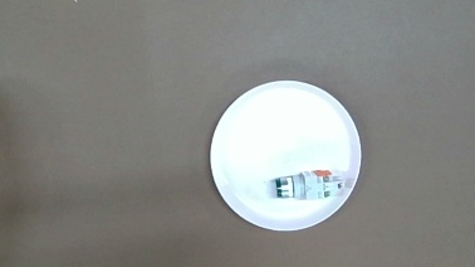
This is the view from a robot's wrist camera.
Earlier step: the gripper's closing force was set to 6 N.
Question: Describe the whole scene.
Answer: A round white plate sits on a plain brown surface. A small grey-and-white object with orange and green parts lies near the plate's lower right edge. The rest of the surface is mostly bare.

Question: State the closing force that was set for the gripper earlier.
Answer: The gripper's closing force was set to 6 N.

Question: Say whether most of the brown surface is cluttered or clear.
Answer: Mostly clear

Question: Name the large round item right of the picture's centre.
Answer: A white plate

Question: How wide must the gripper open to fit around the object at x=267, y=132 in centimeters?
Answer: 18.7 cm

